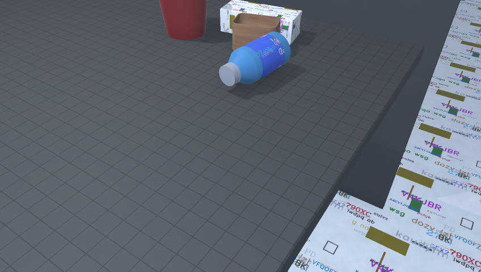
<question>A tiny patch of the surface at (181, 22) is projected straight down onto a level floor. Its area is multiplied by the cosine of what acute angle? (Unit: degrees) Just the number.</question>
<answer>83</answer>
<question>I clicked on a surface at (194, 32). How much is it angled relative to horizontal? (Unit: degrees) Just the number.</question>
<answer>83</answer>
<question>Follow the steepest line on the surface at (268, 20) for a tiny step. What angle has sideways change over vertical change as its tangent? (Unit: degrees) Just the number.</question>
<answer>0</answer>
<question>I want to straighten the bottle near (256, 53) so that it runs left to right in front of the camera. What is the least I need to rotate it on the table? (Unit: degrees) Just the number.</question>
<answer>48</answer>
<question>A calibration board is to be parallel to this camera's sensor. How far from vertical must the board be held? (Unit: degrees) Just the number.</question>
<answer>39</answer>
